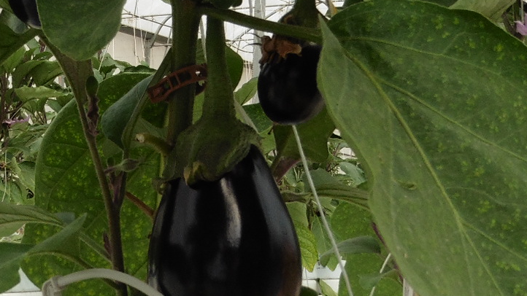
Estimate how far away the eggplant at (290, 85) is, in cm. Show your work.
Opposite edges: (290, 37), (290, 124)
Physical size ≈ 5.8 cm
Apparent size = 124 − 37 = 87 px
Focal length ≈ 1040 px
Depth = focal length × physical size ÷ apparent size = 1040 × 5.8 ÷ 87 = 69.3 cm
